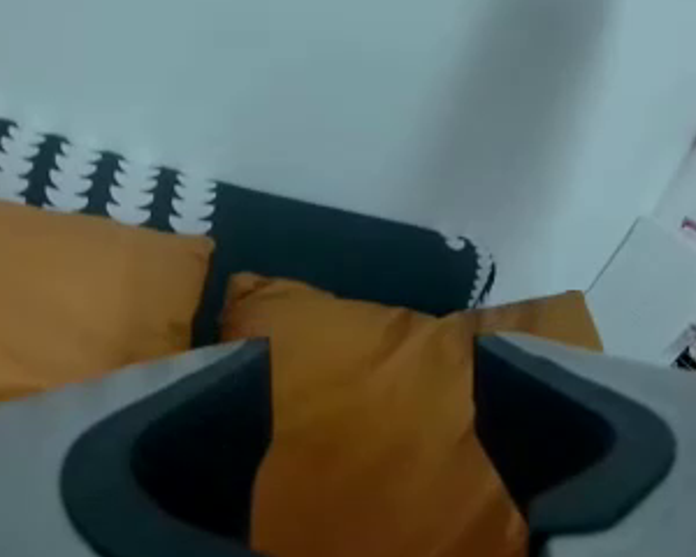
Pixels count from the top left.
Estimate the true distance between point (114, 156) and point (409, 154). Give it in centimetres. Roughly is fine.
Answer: ~37 centimetres
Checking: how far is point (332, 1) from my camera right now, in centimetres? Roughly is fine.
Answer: ~30 centimetres
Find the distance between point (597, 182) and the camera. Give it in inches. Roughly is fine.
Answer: ~25 inches
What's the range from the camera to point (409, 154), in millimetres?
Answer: ~459 millimetres
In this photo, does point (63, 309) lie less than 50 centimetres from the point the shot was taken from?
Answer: yes
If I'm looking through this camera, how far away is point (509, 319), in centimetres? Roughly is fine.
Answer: ~46 centimetres
